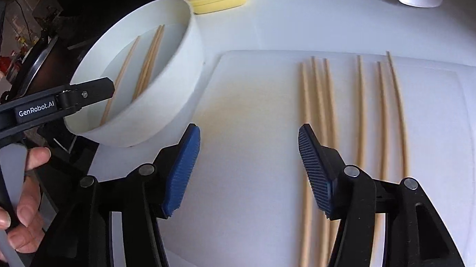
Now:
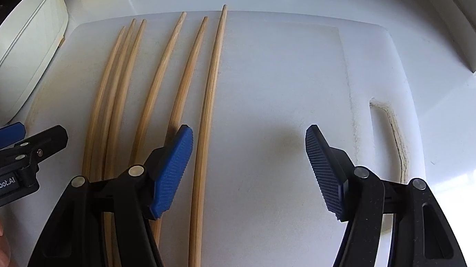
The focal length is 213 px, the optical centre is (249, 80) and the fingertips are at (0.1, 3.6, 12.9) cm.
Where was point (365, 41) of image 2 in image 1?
[471, 81]
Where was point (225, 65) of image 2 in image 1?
[404, 106]
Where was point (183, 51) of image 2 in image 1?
[373, 92]
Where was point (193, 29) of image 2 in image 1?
[373, 72]
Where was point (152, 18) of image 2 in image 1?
[327, 57]
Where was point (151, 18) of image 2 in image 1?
[325, 56]
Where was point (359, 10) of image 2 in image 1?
[462, 53]
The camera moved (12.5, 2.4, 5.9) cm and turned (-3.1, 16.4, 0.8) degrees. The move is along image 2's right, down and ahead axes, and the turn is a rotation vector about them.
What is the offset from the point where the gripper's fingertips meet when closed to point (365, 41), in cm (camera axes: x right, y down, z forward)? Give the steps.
Match in image 1: (471, 81)
Lens distortion: too large to triangulate
Depth by eye: about 17.2 cm
Right of the camera: about 10.7 cm
Down from the camera: about -3.6 cm
Offset = (right, down, depth) - fingertips = (10.7, -3.6, 17.2) - (0.1, 3.6, 12.9) = (10.6, -7.2, 4.3) cm
If I closed now, would that point be between the fingertips? no
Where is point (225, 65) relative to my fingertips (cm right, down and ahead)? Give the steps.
Match in image 1: (404, 106)
Lens distortion: too large to triangulate
Depth by eye: about 16.1 cm
Right of the camera = (x - centre x) * depth / focal length = (225 - 249) * 16.1 / 213 = -1.8 cm
Down from the camera = (y - centre y) * depth / focal length = (65 - 80) * 16.1 / 213 = -1.1 cm
Offset = (right, down, depth) - fingertips = (-1.8, -1.1, 16.1) - (0.1, 3.6, 12.9) = (-1.9, -4.7, 3.2) cm
If I closed now, would that point be between the fingertips? no
